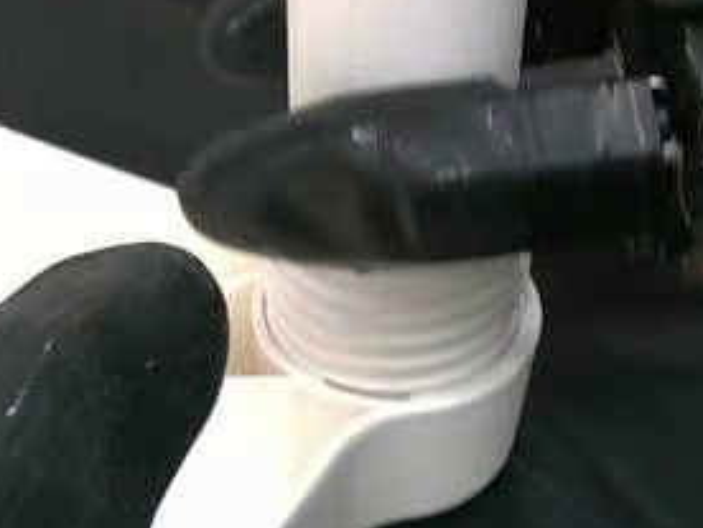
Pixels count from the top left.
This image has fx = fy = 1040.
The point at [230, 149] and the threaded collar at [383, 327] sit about 1.8 inches from each other.
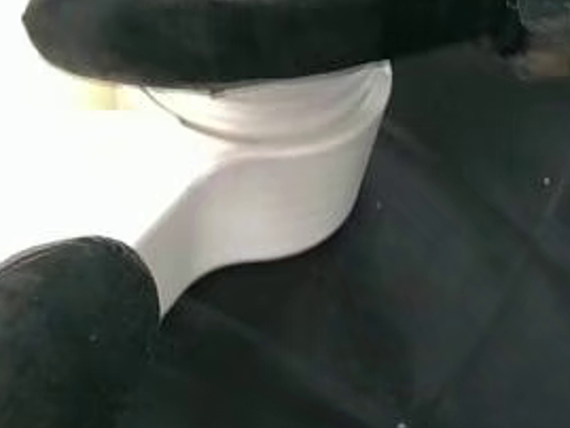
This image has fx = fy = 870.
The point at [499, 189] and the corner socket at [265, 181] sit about 3.5 inches from each other.
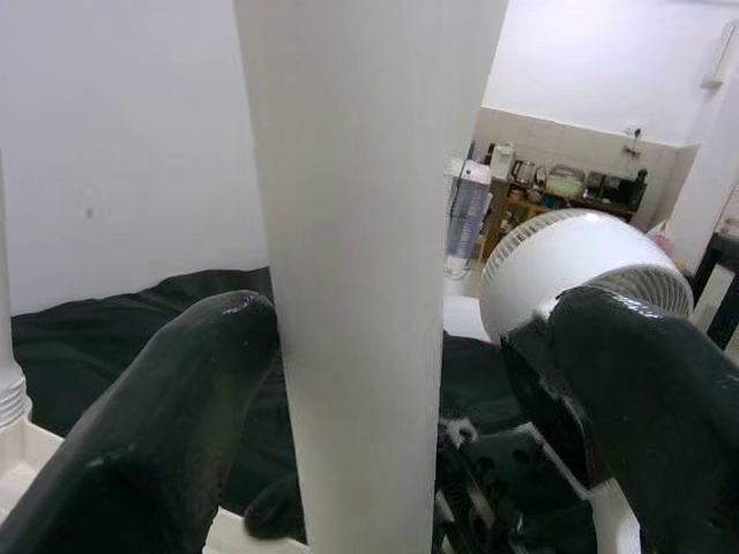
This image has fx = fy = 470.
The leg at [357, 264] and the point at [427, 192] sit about 0.6 inches from each other.
